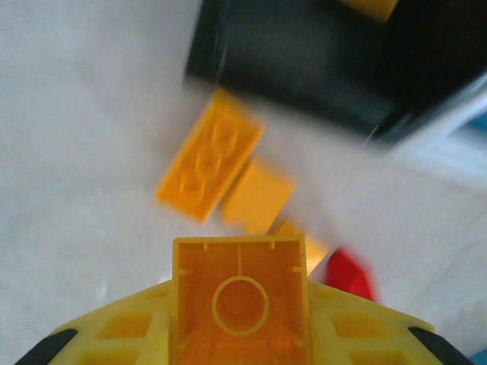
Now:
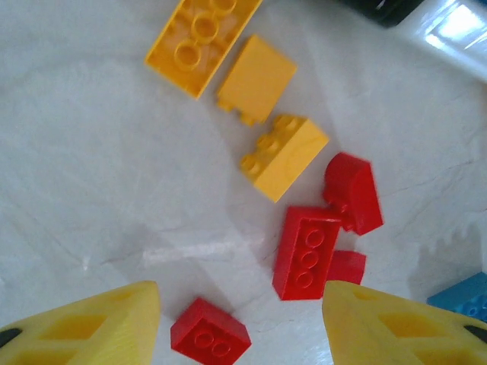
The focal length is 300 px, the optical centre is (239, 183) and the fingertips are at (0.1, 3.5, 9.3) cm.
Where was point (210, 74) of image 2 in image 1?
[213, 202]
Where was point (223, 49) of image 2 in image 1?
[224, 180]
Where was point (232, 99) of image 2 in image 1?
[236, 218]
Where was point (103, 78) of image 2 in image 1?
[116, 203]
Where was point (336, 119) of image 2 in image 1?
[335, 217]
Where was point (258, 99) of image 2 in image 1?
[260, 215]
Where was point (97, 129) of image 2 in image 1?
[111, 246]
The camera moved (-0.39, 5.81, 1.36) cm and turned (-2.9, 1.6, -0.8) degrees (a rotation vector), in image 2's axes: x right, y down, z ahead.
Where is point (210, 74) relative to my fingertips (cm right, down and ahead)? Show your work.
In image 1: (213, 202)
Lens distortion: small
With the camera's turn undone = (213, 202) rotated by (2.9, -1.6, 0.8) degrees = (204, 186)
Shift in y = 186 - 74 = 112 px
Pixels from centre = 186 - 183 = 3 px
Depth = (focal length * move down - pixels from centre * move ahead) / shift = (300 * 5.81 - 3 * 1.36) / 112 = (1743 - 4.08) / 112 = 1738.92 / 112 = 15.5 cm
Right of the camera = (x - centre x) * depth / focal length = (210 - 239) * 15.5 / 300 = -1.5 cm
Down from the camera = (y - centre y) * depth / focal length = (74 - 183) * 15.5 / 300 = -5.6 cm
Offset = (right, down, depth) - fingertips = (-1.5, -5.6, 15.5) - (0.1, 3.5, 9.3) = (-1.6, -9.1, 6.2) cm
Between the fingers? no
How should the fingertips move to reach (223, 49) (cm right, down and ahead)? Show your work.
In image 1: (224, 180)
Lens distortion: small
With the camera's turn undone = (224, 180) rotated by (2.9, -1.6, 0.8) degrees = (216, 165)
Shift in y = 165 - 49 = 116 px
Pixels from centre = 165 - 183 = -18 px
Depth = (focal length * move down - pixels from centre * move ahead) / shift = (300 * 5.81 - (-18) * 1.36) / 116 = (1743 - (-24.48)) / 116 = 1767.48 / 116 = 15.2 cm
Right of the camera = (x - centre x) * depth / focal length = (223 - 239) * 15.2 / 300 = -0.8 cm
Down from the camera = (y - centre y) * depth / focal length = (49 - 183) * 15.2 / 300 = -6.8 cm
Offset = (right, down, depth) - fingertips = (-0.8, -6.8, 15.2) - (0.1, 3.5, 9.3) = (-0.9, -10.3, 5.9) cm
Between the fingers? no
